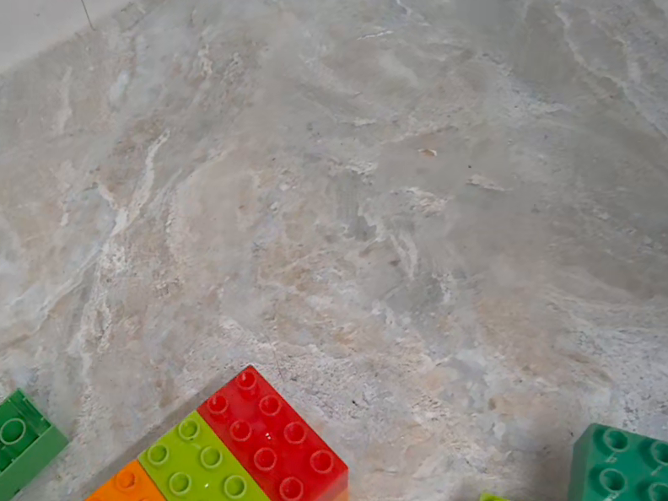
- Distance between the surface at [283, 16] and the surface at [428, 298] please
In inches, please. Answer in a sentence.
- My estimate is 10.9 inches.
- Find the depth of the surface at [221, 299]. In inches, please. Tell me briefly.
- 12.3 inches from the camera.
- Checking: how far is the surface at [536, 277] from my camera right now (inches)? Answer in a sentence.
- I'd estimate 12.4 inches.
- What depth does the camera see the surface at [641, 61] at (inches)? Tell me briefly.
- Depth: 16.7 inches.
